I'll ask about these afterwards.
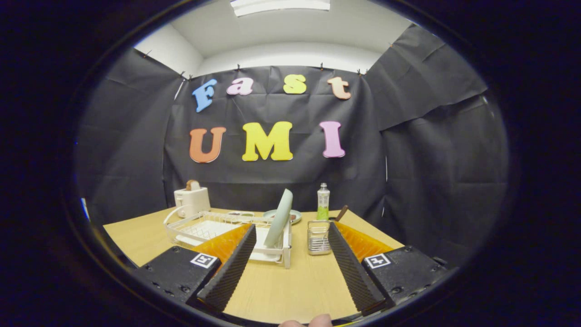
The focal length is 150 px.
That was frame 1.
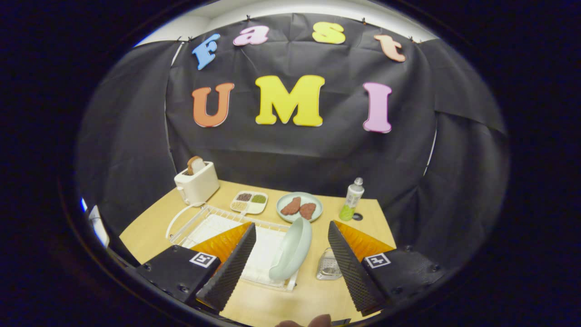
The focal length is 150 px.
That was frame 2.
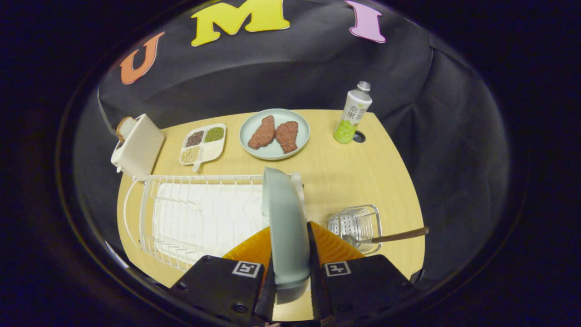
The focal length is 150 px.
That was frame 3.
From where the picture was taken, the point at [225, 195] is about 13 in away.
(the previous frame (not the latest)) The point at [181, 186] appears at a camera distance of 19 in.
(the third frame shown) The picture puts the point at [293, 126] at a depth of 18 in.
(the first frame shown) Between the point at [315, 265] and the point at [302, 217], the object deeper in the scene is the point at [302, 217].
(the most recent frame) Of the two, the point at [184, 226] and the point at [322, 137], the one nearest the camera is the point at [184, 226].
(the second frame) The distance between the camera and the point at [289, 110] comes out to 27 in.
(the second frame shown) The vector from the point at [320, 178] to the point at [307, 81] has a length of 24 in.
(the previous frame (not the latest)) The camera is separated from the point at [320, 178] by 33 in.
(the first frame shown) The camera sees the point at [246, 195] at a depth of 37 in.
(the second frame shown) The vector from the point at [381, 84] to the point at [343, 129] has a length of 15 in.
